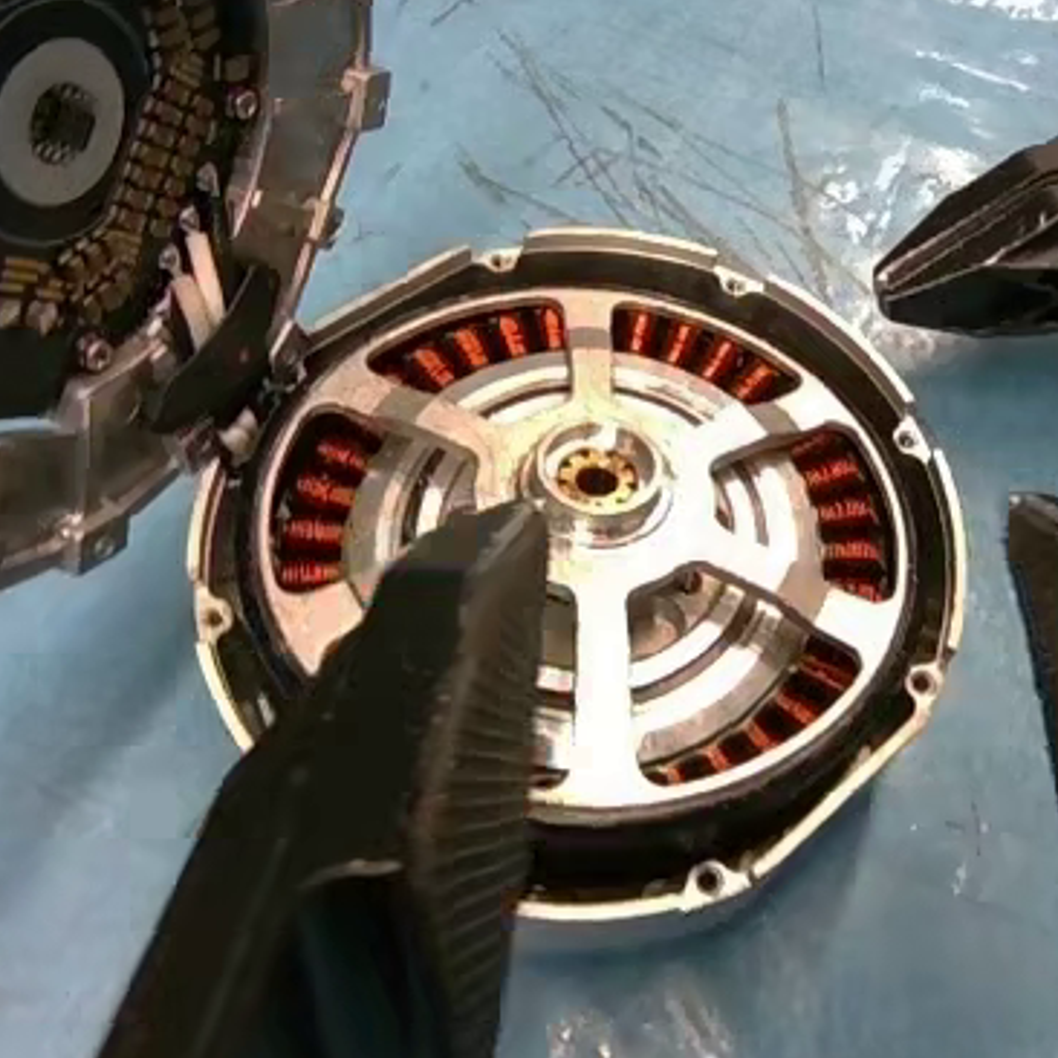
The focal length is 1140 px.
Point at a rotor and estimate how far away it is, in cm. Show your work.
Position in the image: (599, 568)
Opposite edges: (309, 354), (869, 783)
Apparent size = sqrt((869 - 309)^2 + (783 - 354)^2) = 705 px
Physical size ≈ 9.2 cm
Distance = focal length * physical size / apparent size = 1140 * 9.2 / 705 = 14.9 cm
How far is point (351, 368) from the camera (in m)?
0.154
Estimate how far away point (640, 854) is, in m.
0.127
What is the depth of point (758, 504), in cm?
15.2
